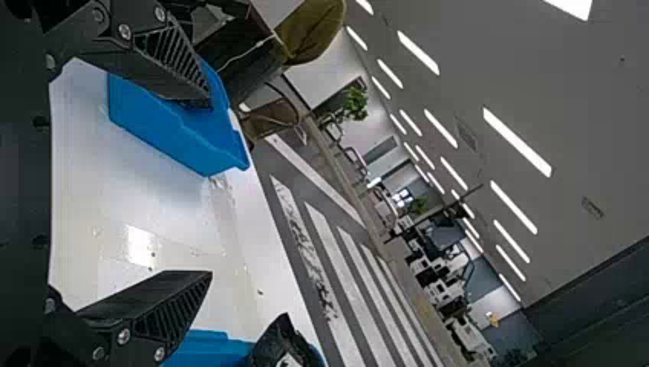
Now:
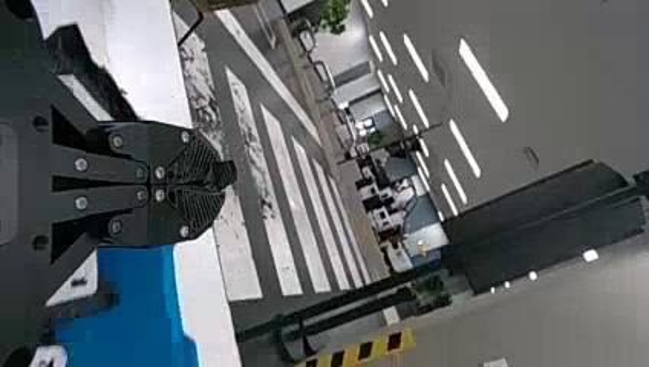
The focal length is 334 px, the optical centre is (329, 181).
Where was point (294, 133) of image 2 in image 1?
[338, 221]
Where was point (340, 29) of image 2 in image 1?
[363, 115]
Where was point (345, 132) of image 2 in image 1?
[384, 208]
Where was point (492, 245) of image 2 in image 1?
[591, 336]
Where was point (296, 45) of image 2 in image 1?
[324, 136]
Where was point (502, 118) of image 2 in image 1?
[546, 173]
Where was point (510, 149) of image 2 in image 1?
[564, 202]
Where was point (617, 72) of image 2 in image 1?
out of view
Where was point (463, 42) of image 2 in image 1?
[485, 110]
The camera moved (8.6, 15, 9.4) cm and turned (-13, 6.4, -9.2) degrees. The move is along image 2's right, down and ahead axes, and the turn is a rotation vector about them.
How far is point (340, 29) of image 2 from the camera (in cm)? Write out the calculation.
In image 1: (363, 115)
Lens distortion: small
With the camera's turn undone = (363, 115) rotated by (13, -6.4, 9.2) degrees = (344, 36)
Parallax in y = 36 - 29 = 7 px, too small to triangulate
Depth by eye: about 778.0 cm
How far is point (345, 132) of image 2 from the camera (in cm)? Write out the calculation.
In image 1: (384, 208)
Lens distortion: small
With the camera's turn undone = (384, 208) rotated by (13, -6.4, 9.2) degrees = (348, 138)
Parallax in y = 138 - 132 = 6 px, too small to triangulate
Depth by eye: about 833.7 cm
